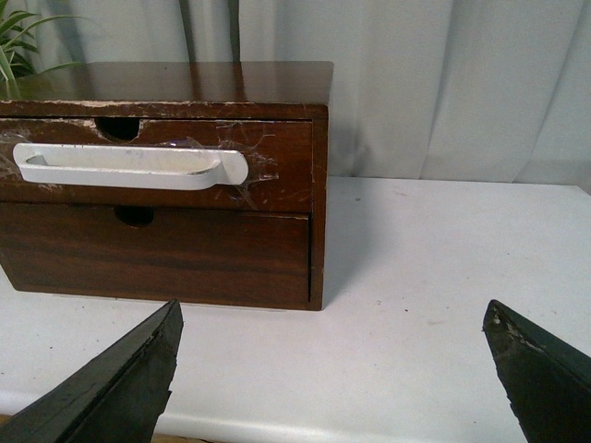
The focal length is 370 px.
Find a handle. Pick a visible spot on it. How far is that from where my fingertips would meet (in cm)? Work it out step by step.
Where the fingertips would meet: pixel (324, 308), depth ≈ 10.0 cm
Handle: pixel (87, 165), depth ≈ 30.4 cm
Ahead = object depth − fingertip depth = 30.4 − 10.0 = 20.4 cm
Right of the fingertips ≈ -18.2 cm
Down from the fingertips ≈ -7.3 cm
Total distance = √(ahead² + right² + down²) = √(20.4² + (-18.2)² + (-7.3)²) = 28.3 cm
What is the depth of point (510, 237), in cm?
50.8
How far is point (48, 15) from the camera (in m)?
0.587
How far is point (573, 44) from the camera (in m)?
0.520
